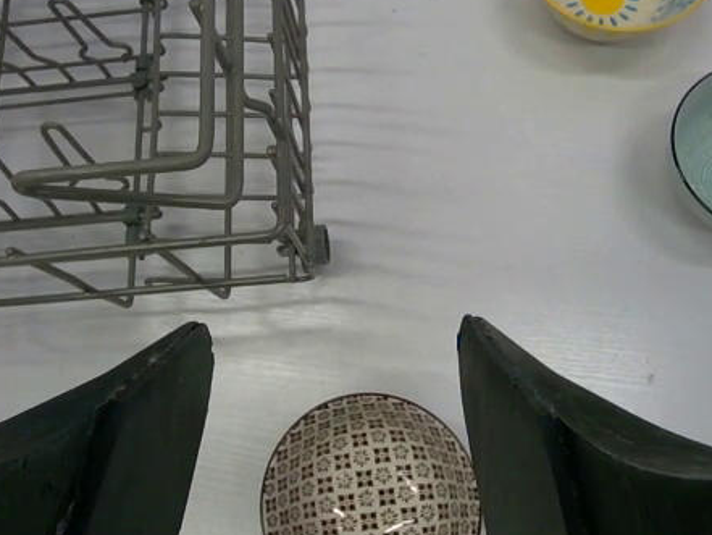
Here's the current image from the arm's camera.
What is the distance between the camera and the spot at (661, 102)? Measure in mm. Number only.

438

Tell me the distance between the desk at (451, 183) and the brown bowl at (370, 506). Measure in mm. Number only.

215

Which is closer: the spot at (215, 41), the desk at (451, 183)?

spot at (215, 41)

